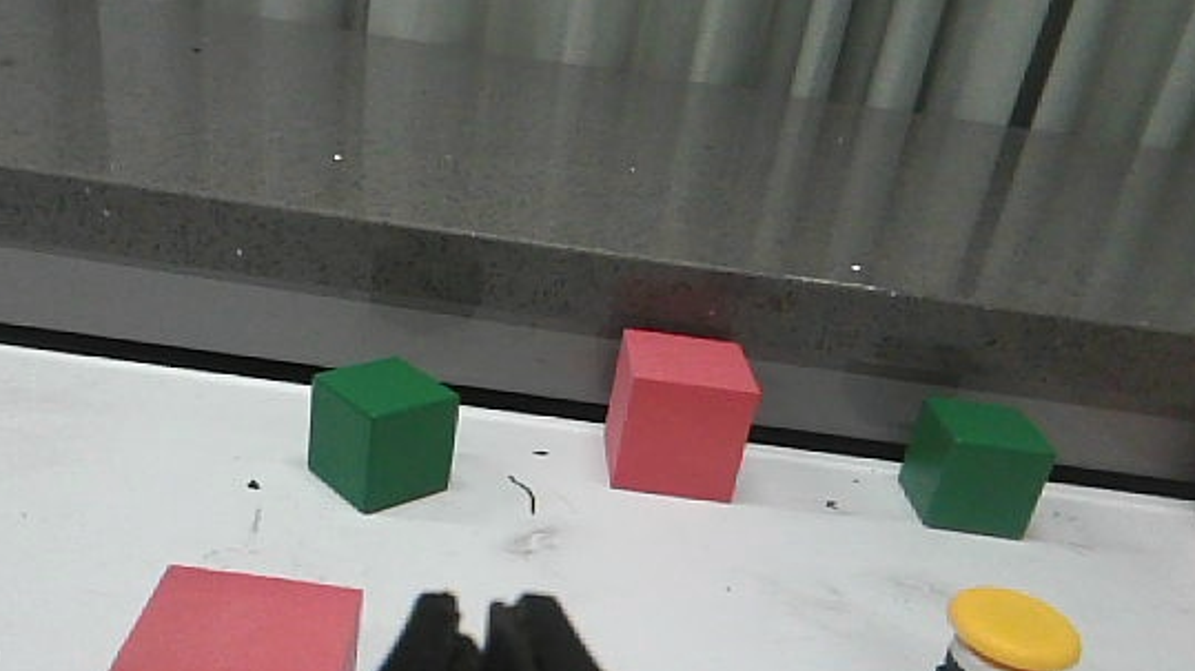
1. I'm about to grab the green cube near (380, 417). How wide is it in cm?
About 6.3 cm.
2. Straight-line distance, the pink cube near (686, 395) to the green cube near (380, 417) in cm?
I'd say 14.4 cm.
